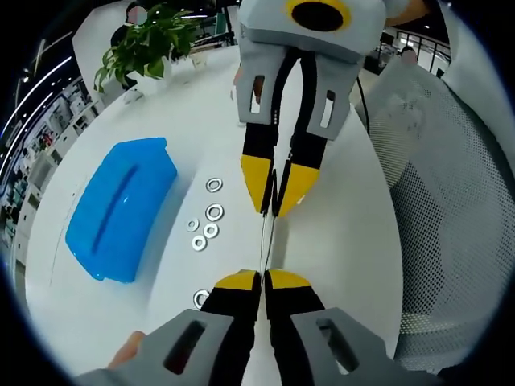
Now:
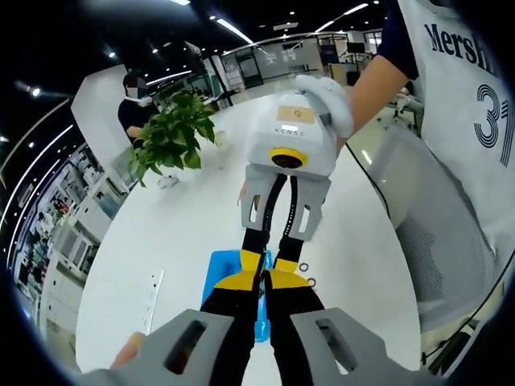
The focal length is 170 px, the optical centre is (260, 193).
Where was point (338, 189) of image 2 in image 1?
hidden
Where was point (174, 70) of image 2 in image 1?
[189, 12]
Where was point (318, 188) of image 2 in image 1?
moved
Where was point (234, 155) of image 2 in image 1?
[206, 73]
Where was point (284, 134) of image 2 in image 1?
out of view
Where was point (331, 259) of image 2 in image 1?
hidden
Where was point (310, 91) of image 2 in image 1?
out of view
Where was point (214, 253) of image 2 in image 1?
[114, 145]
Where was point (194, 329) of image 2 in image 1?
on the gripper
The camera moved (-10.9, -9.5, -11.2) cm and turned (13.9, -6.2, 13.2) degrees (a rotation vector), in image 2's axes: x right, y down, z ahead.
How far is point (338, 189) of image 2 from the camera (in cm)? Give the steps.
Same point in image 1: hidden, so can't triangulate
Depth by eye ≈ 40.2 cm
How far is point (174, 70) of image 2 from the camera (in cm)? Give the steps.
Same point in image 1: (189, 12)
Lens distortion: too large to triangulate
Depth by eye ≈ 390.2 cm
